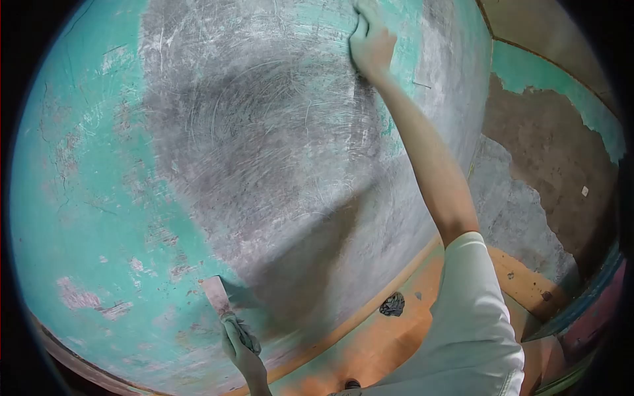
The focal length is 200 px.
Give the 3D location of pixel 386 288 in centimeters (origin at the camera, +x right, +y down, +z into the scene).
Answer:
(47.1, 60.4, 134.4)

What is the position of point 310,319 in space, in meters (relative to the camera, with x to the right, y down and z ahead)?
(-0.046, 0.454, 0.717)

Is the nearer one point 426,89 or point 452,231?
point 452,231

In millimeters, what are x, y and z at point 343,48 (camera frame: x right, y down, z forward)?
(36, -263, 266)

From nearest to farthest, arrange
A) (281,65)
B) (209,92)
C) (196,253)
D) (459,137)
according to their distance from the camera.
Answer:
(209,92) → (281,65) → (196,253) → (459,137)

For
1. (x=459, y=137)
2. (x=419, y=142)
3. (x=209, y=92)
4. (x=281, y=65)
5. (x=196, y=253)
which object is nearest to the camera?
(x=209, y=92)

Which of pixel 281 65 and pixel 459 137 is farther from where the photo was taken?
pixel 459 137

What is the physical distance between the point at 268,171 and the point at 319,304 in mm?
576

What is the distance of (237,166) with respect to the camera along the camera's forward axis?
0.890 ft

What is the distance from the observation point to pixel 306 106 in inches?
11.43

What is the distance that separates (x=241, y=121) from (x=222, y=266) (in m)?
0.26

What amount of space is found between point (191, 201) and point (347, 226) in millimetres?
393

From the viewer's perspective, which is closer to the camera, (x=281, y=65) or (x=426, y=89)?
(x=281, y=65)

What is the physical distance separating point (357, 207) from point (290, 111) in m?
0.33

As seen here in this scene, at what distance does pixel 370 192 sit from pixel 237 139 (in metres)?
0.39

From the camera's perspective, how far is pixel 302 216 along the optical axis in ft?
1.36

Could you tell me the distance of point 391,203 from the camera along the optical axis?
670 mm

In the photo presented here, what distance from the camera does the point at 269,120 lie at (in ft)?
0.88

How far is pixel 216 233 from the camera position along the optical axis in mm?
298

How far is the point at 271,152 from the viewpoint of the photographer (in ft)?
0.97

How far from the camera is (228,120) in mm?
228

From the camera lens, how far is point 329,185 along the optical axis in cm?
42.2

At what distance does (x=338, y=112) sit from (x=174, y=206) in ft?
1.01
